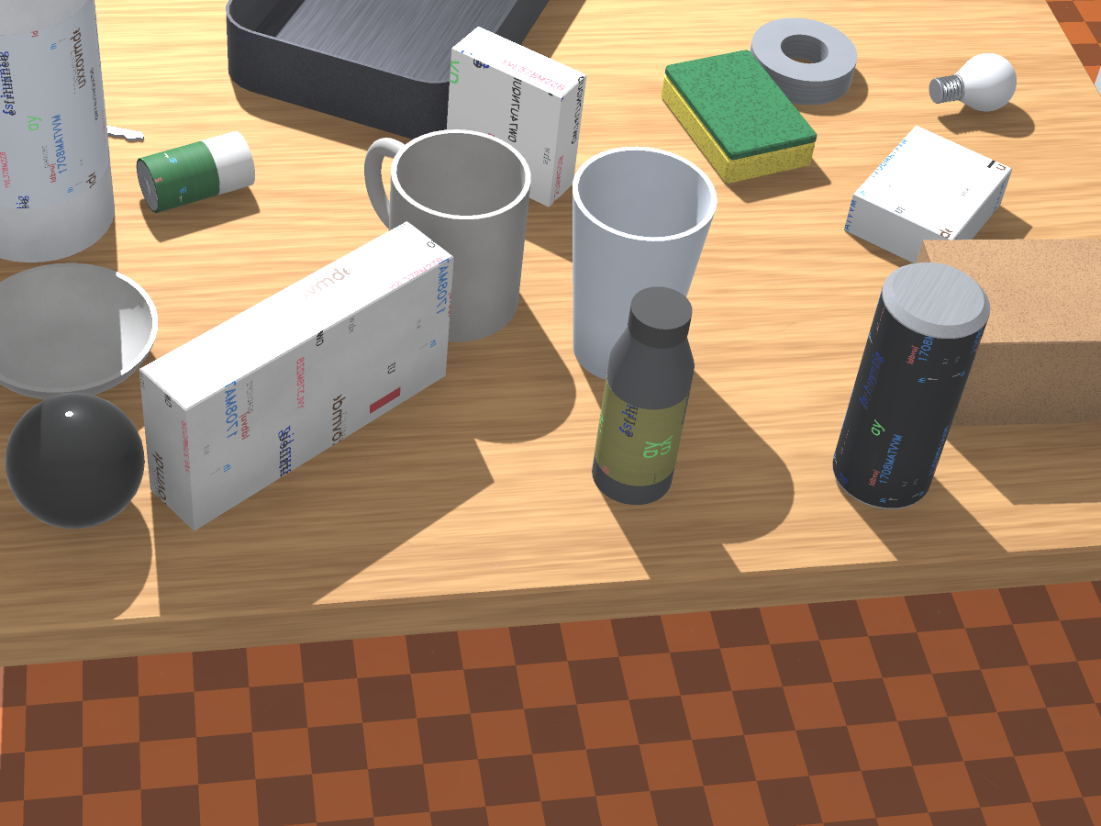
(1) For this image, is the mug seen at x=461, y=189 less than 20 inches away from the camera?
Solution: No
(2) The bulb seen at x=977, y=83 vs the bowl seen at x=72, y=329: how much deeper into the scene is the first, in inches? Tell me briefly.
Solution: About 7.6 inches.
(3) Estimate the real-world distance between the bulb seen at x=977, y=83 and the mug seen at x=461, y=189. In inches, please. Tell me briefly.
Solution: They're about 14.6 inches apart.
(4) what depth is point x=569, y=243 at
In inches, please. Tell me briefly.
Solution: That's 45.0 inches.
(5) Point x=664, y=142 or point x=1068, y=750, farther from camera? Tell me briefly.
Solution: Point x=1068, y=750 is deeper.
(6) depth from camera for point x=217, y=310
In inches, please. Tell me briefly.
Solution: 42.4 inches, roughly.
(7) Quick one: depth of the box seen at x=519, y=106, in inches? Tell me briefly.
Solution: Around 44.3 inches.
